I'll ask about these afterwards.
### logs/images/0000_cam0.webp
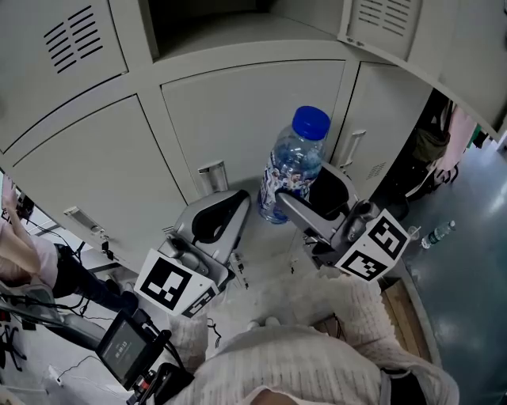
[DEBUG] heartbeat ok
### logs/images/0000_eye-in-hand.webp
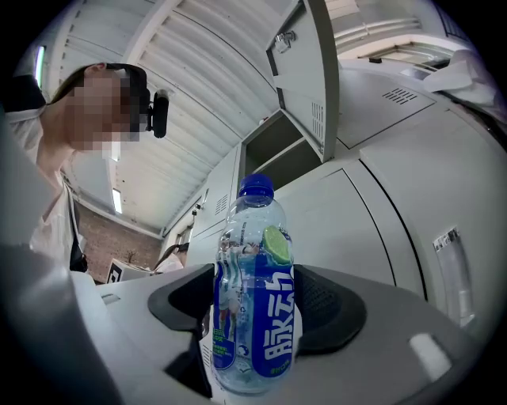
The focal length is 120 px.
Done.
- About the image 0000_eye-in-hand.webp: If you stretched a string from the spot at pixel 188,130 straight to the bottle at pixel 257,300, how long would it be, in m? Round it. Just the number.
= 1.9
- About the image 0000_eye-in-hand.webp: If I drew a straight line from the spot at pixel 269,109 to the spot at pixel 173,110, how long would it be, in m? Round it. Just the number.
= 1.2
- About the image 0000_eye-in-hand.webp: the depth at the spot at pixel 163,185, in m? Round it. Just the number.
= 2.2
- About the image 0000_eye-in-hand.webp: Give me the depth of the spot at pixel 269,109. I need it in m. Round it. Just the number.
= 1.3
